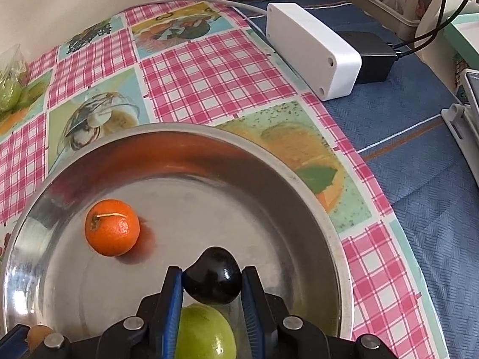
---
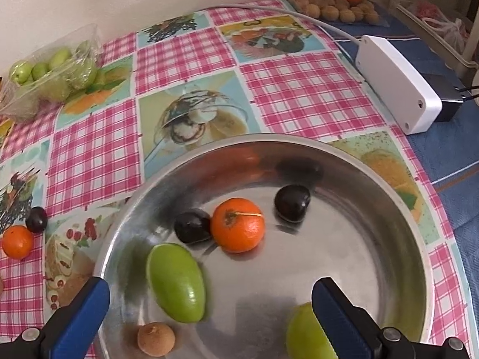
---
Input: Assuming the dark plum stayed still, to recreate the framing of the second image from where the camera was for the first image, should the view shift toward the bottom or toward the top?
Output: Toward the bottom.
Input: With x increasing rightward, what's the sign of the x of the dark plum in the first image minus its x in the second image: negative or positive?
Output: Negative.
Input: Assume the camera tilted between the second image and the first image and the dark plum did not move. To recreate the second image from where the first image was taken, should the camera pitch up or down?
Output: Down.
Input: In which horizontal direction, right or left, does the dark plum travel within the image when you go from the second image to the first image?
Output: Left.
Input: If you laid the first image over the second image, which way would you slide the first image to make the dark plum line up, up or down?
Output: Up.
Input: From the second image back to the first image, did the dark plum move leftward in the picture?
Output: Yes.
